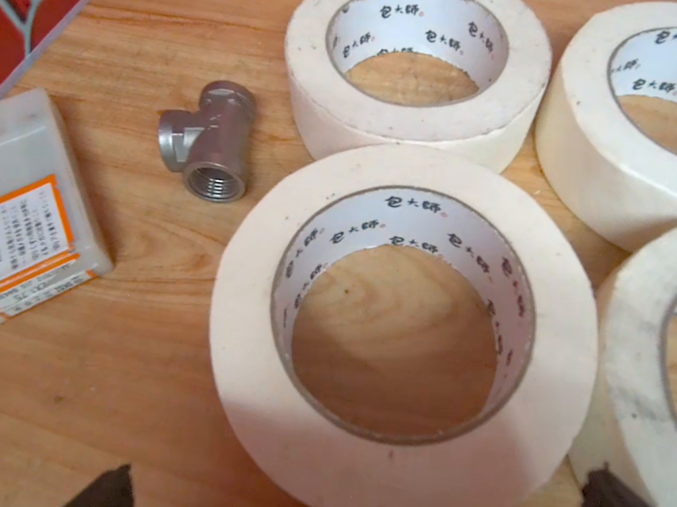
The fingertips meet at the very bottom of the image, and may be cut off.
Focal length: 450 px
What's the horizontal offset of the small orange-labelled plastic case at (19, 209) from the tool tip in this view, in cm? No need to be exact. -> 13 to the left
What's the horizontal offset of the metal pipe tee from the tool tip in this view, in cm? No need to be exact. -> 6 to the left
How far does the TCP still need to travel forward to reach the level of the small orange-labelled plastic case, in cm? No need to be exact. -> 10
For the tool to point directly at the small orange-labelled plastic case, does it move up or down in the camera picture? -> up
